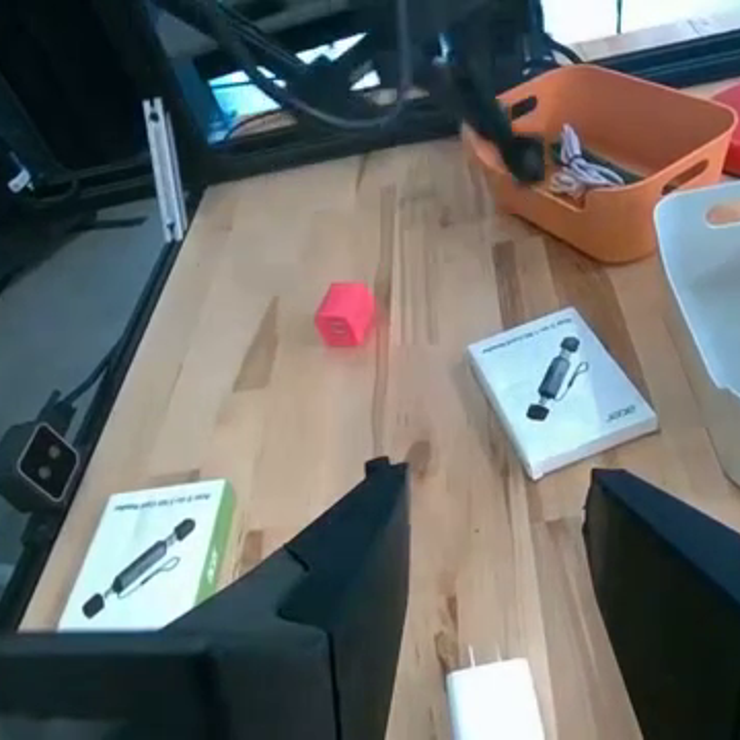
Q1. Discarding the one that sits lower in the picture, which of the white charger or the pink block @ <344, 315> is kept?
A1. the pink block

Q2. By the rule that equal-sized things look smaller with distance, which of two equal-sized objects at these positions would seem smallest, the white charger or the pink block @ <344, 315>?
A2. the pink block

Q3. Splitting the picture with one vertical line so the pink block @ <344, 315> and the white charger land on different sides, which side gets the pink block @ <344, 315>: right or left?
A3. left

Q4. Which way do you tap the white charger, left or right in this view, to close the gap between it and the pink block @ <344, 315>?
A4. left

